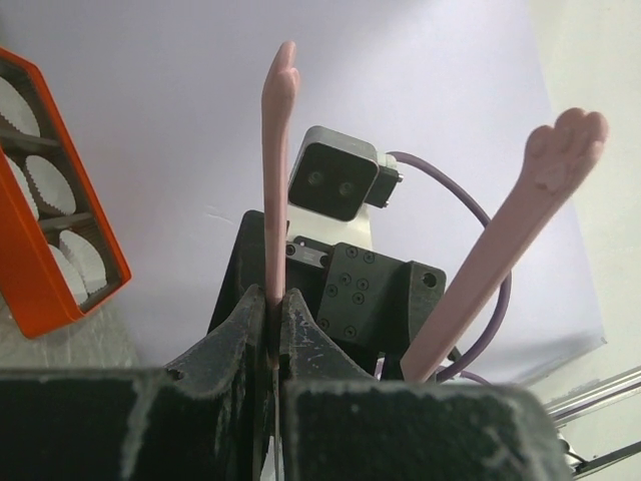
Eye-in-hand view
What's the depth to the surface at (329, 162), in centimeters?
22.8 centimeters

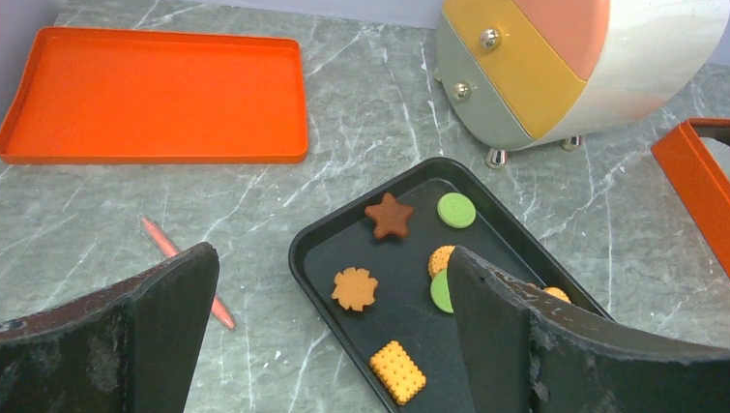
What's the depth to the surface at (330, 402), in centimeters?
36.0 centimeters

